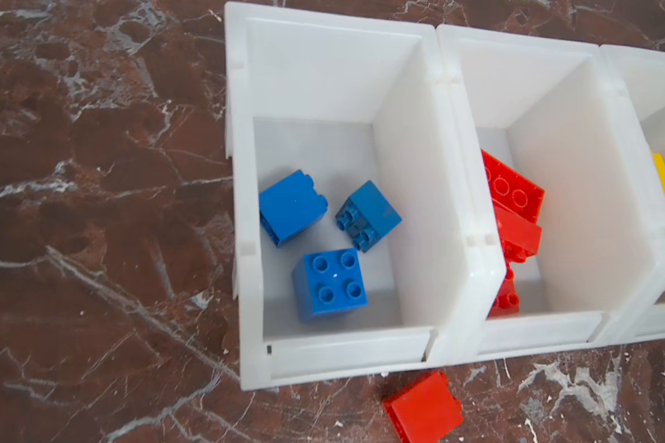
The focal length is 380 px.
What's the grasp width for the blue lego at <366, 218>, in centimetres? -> 3.3 cm
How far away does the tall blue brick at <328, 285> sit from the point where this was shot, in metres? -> 0.206 m
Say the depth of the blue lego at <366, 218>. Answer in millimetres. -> 232 mm
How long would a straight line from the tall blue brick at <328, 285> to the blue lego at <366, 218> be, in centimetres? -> 5.2 cm
